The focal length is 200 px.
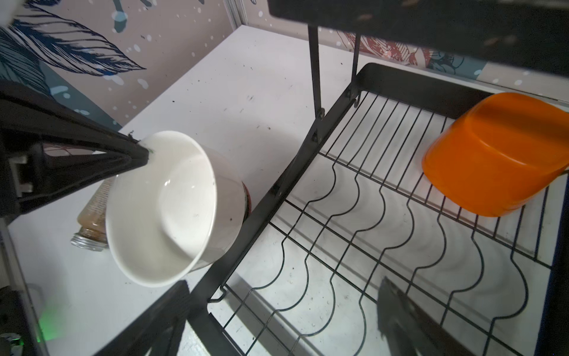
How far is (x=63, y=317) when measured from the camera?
0.29 metres

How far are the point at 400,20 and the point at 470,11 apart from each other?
0.069ft

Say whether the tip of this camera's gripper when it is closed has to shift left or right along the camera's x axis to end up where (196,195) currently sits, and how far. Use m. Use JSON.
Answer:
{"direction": "left", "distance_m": 0.080}

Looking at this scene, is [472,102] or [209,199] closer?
[209,199]

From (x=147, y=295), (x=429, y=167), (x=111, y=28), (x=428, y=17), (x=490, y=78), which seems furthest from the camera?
(x=111, y=28)

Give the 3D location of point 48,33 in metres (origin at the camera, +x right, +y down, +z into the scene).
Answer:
(-0.447, -0.253, 0.380)

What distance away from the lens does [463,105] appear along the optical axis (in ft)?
0.92

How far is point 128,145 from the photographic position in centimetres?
15.7

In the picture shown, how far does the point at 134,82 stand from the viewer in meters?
0.52

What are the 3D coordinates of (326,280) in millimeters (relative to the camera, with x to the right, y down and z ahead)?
(52, 119, 241)

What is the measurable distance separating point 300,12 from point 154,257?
0.657 ft

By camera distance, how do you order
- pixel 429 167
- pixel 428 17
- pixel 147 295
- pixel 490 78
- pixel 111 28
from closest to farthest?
1. pixel 428 17
2. pixel 429 167
3. pixel 147 295
4. pixel 490 78
5. pixel 111 28

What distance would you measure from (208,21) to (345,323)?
0.74 meters

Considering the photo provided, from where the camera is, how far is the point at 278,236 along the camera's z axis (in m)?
0.28

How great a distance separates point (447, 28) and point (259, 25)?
26.74 inches

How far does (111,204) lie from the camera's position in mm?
168

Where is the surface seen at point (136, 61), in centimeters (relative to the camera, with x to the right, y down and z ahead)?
(-36.8, -26.7, 50.1)

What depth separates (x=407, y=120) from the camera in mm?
316

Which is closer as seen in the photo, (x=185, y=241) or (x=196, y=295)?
(x=185, y=241)

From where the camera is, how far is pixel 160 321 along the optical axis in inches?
2.88

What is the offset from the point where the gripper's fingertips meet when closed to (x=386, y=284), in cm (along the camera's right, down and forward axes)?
(4.7, -0.5, -0.6)

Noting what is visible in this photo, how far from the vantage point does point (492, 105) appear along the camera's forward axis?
211 mm

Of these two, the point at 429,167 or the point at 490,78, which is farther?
the point at 490,78

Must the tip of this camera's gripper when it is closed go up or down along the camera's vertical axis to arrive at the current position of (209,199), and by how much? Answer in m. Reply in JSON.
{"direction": "up", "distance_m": 0.029}

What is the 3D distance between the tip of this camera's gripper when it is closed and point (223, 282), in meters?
0.20

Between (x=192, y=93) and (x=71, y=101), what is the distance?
25.3 cm

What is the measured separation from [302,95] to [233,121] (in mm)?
152
